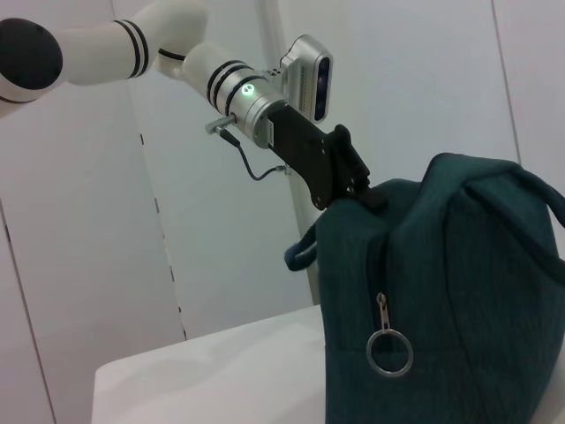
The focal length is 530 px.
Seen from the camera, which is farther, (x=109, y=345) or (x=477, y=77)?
(x=109, y=345)

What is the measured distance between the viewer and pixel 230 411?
1.907 feet

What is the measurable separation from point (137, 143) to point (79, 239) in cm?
28.6

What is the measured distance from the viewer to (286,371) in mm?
643

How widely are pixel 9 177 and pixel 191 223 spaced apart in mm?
447

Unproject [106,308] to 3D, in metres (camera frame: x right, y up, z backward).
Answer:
(-0.472, -0.247, -1.398)

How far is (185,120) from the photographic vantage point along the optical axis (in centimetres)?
132.7

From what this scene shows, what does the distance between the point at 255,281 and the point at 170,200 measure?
30.5 centimetres

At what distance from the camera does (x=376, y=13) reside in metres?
0.866

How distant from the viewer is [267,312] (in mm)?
1433

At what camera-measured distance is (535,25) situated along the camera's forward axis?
59.2 cm

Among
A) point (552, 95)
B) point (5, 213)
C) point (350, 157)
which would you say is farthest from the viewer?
point (5, 213)

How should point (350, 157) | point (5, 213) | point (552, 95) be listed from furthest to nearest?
point (5, 213)
point (552, 95)
point (350, 157)

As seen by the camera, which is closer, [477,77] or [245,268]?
[477,77]

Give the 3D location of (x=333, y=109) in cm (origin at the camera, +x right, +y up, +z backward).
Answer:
(9.0, 21.0, -107.3)

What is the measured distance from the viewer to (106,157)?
1.349 meters

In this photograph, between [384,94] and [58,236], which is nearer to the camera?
[384,94]

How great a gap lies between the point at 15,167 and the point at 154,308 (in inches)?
19.32

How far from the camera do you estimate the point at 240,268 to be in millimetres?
1407

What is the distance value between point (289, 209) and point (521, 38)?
0.831 m

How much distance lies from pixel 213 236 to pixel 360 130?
1.843 feet

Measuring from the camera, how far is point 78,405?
1.393 m

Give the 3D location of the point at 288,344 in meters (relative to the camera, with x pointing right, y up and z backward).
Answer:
(0.000, -0.177, -0.722)
